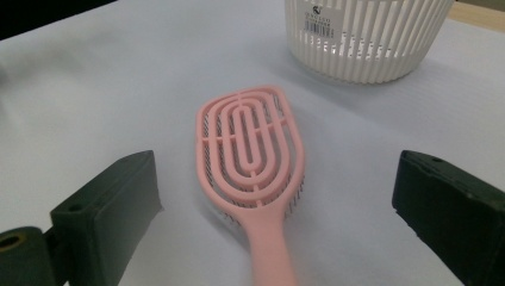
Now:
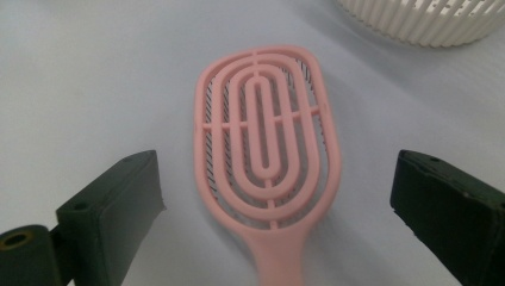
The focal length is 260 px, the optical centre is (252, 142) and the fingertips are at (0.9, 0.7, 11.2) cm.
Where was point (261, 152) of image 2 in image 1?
[246, 153]
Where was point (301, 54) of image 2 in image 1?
[273, 89]
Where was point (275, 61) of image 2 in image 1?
[254, 96]
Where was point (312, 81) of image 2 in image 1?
[281, 106]
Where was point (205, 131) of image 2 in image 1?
[204, 143]
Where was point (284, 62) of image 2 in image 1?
[260, 96]
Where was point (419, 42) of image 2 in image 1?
[360, 81]
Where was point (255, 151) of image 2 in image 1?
[242, 153]
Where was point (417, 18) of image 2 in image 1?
[352, 65]
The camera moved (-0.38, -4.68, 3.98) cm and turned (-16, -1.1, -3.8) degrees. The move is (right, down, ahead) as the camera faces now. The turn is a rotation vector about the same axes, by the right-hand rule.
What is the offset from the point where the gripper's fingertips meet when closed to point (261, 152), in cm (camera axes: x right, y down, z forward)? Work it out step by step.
Match in image 1: (246, 153)
Lens distortion: small
With the camera's turn undone = (246, 153) rotated by (16, 1.1, 3.8) degrees = (253, 79)
Shift in y = 79 − 152 = -73 px
Pixels from centre = 79 − 142 = -63 px
Depth = (focal length × move down − pixels from centre × move ahead) / shift = (260 × (-4.68) − (-63) × 3.98) / (-73) = (-1216.8 − (-250.74)) / (-73) = -966.06 / (-73) = 13.2 cm
Right of the camera = (x − centre x) × depth / focal length = (261 − 252) × 13.2 / 260 = 0.5 cm
Down from the camera = (y − centre y) × depth / focal length = (152 − 142) × 13.2 / 260 = 0.5 cm
From the fingertips = (right, down, depth) − fingertips = (0.5, 0.5, 13.2) − (0.9, 0.7, 11.2) = (-0.4, -0.2, 2.0) cm
Would the fingertips close on that exact spot? no
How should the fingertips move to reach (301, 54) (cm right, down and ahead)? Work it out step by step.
Match in image 1: (273, 89)
Lens distortion: small
With the camera's turn undone = (273, 89) rotated by (16, 1.1, 3.8) degrees = (287, 8)
Shift in y = 8 − 54 = -46 px
Pixels from centre = 8 − 142 = -134 px
Depth = (focal length × move down − pixels from centre × move ahead) / shift = (260 × (-4.68) − (-134) × 3.98) / (-46) = (-1216.8 − (-533.32)) / (-46) = -683.48 / (-46) = 14.9 cm
Right of the camera = (x − centre x) × depth / focal length = (301 − 252) × 14.9 / 260 = 2.8 cm
Down from the camera = (y − centre y) × depth / focal length = (54 − 142) × 14.9 / 260 = -5.0 cm
From the fingertips = (right, down, depth) − fingertips = (2.8, -5.0, 14.9) − (0.9, 0.7, 11.2) = (1.9, -5.7, 3.7) cm
Would the fingertips close on that exact spot? no
